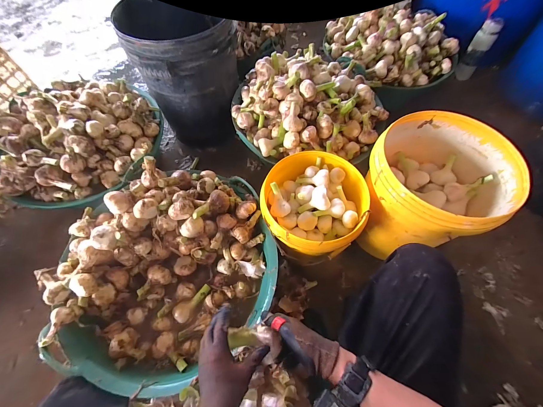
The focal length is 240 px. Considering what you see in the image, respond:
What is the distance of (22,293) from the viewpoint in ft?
2.496

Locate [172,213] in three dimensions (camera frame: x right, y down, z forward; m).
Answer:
(-0.231, 0.024, 0.561)

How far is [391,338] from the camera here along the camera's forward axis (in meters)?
0.393

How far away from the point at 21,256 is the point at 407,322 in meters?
1.147

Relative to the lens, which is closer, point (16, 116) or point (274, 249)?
point (274, 249)

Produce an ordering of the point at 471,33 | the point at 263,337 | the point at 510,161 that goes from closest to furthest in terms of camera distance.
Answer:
the point at 263,337
the point at 510,161
the point at 471,33

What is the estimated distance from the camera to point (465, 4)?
3.639 feet

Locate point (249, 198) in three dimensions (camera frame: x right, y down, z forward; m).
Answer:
(-0.060, -0.014, 0.662)

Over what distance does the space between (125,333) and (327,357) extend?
471mm

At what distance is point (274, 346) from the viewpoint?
416mm

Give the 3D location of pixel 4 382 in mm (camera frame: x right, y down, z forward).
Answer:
(-695, 467, 623)

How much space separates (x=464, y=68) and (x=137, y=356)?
1699mm

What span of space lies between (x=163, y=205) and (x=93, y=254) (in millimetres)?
186

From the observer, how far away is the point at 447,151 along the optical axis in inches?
26.16

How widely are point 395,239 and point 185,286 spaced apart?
558mm

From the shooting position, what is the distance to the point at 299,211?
2.037 feet

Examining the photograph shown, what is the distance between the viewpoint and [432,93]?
1.271m

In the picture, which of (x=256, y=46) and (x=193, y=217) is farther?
(x=256, y=46)

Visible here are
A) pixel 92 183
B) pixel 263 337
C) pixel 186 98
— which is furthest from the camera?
pixel 186 98

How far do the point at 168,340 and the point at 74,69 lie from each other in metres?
1.511

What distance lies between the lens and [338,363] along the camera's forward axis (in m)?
0.362

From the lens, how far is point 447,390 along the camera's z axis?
35.4cm
